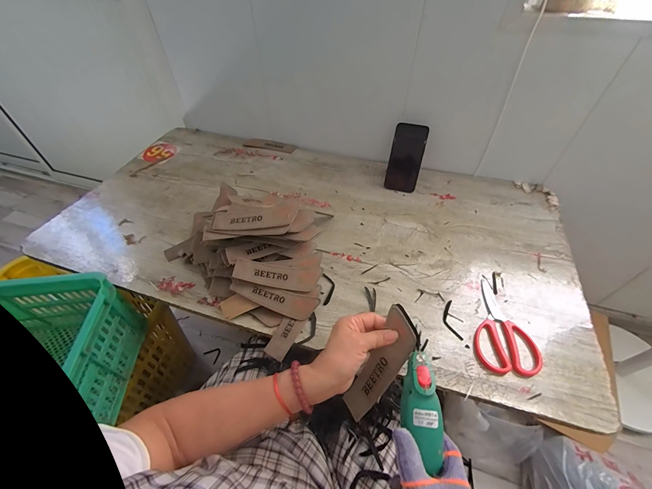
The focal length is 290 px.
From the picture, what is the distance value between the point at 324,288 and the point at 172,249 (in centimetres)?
36.7

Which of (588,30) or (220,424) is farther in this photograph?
(588,30)

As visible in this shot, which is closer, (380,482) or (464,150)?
(380,482)

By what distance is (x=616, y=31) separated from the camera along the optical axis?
0.559 meters

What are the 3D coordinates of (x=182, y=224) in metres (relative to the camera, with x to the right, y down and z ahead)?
(-0.358, -0.049, 0.726)

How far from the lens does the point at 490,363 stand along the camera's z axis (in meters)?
0.492

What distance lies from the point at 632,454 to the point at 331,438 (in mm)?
1051

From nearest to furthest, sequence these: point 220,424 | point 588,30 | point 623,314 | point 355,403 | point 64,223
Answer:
point 220,424 < point 355,403 < point 588,30 < point 64,223 < point 623,314

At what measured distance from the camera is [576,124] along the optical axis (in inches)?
26.95

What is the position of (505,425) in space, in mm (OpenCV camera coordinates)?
(469, 473, 761)

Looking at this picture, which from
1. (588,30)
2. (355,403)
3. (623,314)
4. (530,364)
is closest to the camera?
(355,403)

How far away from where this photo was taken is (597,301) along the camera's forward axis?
1.090m

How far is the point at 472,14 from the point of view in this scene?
2.024 ft

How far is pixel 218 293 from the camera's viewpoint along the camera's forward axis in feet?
1.835

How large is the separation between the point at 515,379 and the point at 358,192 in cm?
53.4

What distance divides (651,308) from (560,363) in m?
0.884

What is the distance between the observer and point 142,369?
0.749 m

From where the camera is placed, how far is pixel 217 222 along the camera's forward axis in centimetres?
54.2

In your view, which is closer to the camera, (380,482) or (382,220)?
(380,482)

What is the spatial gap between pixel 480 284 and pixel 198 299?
0.575 metres

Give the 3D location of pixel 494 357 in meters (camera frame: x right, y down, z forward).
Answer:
(0.288, 0.194, 0.498)

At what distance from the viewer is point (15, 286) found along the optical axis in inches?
22.48

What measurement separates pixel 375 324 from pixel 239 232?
296mm
